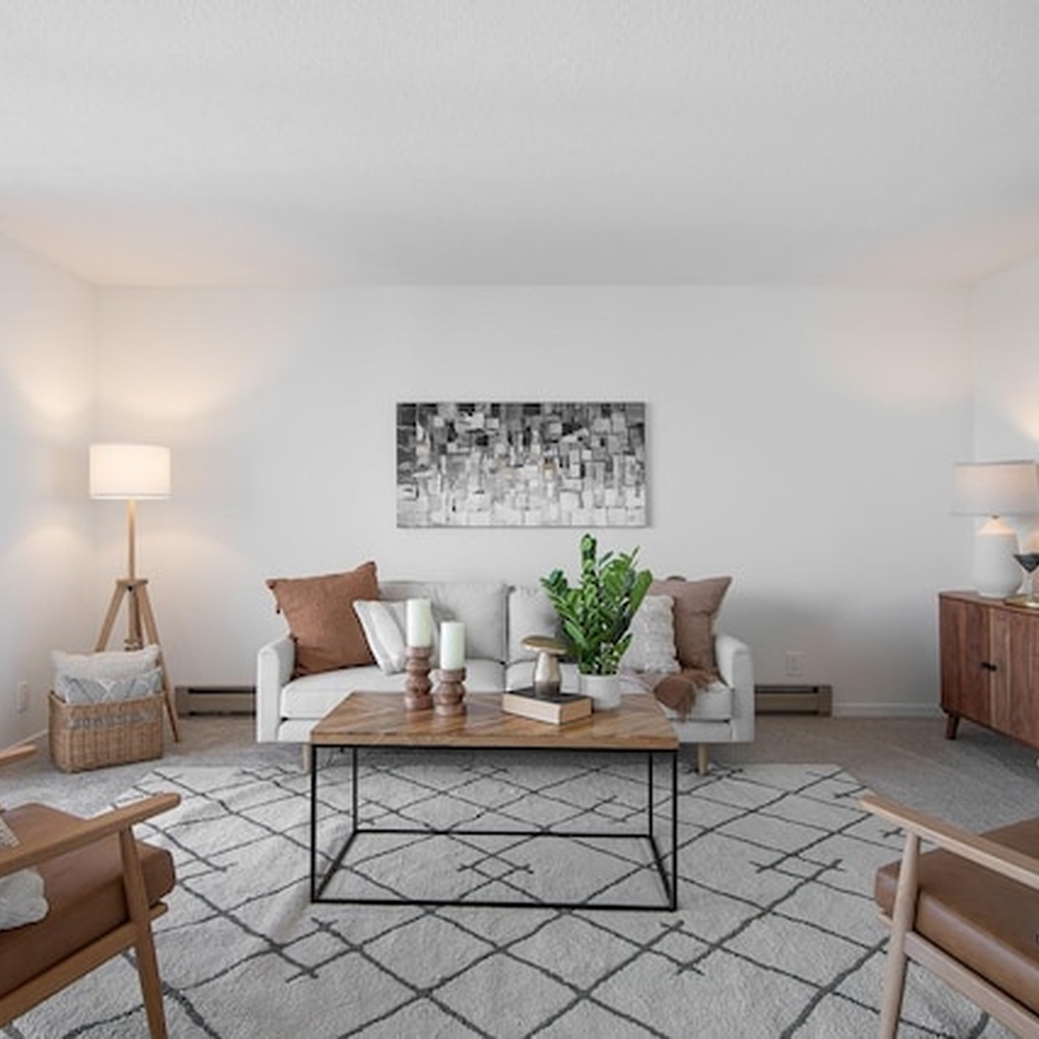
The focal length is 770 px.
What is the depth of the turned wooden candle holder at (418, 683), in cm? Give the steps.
Opposite edges: (418, 646), (419, 711)
True size: about 22.2 cm
Size in the image = sqrt((419 - 418)^2 + (711 - 646)^2) = 65 px
Distance = focal length * true size / size in the image = 770 * 22.2 / 65 = 263.0 cm
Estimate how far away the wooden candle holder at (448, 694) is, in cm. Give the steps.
Opposite edges: (450, 668), (450, 717)
True size: about 16.0 cm
Size in the image = 717 - 668 = 49 px
Distance = focal length * true size / size in the image = 770 * 16.0 / 49 = 251.4 cm
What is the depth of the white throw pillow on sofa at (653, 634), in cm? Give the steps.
Opposite edges: (649, 594), (649, 674)
True size: about 38.4 cm
Size in the image = 674 - 594 = 80 px
Distance = focal length * true size / size in the image = 770 * 38.4 / 80 = 369.6 cm
